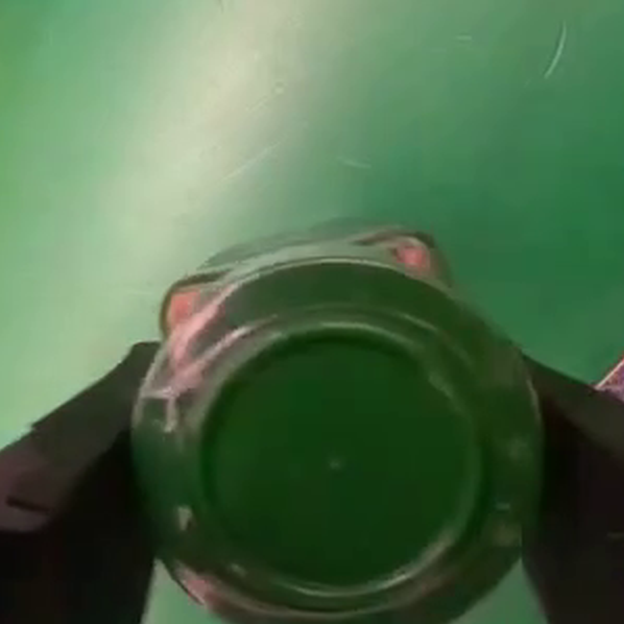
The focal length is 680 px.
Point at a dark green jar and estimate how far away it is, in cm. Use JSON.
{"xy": [334, 412], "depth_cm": 6.8}
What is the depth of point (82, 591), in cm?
6.3
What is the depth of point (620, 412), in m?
0.078
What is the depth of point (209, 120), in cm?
17.3
